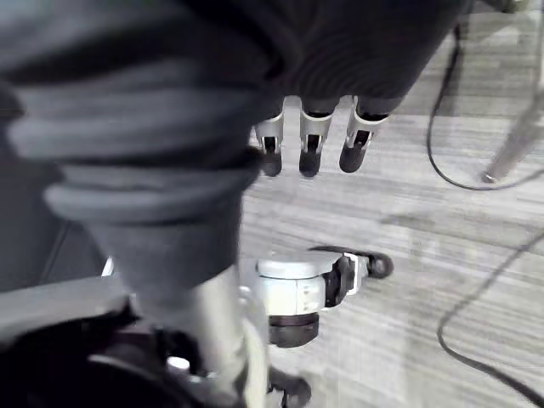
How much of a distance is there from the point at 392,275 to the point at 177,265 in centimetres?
51.4

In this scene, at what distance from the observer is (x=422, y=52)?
0.070 metres

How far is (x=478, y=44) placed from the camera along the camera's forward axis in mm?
525

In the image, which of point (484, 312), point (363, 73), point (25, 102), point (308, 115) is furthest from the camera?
point (484, 312)

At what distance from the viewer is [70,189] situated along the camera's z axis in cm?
6.1

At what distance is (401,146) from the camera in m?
0.534

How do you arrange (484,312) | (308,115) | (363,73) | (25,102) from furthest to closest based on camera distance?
1. (484,312)
2. (308,115)
3. (363,73)
4. (25,102)

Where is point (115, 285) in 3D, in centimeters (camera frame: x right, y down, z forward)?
(-6.3, 3.0, 11.1)

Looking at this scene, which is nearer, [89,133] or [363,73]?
[89,133]

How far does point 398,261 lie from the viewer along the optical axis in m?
0.497

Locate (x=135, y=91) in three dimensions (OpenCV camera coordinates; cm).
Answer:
(-2.4, -2.3, 4.8)

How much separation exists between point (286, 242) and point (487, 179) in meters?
0.395

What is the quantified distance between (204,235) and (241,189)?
0.016 metres

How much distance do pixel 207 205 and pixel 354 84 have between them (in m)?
0.058

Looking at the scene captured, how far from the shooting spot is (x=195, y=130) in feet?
0.176

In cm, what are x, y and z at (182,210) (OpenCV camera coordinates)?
(-2.0, -0.1, 6.2)

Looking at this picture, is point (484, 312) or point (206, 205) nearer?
point (206, 205)

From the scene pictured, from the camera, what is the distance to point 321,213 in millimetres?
569

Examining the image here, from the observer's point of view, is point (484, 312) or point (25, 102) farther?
point (484, 312)

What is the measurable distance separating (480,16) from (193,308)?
80.2cm

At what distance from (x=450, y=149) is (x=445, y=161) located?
27mm

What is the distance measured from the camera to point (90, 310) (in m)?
0.100

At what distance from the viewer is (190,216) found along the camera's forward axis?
0.064 m
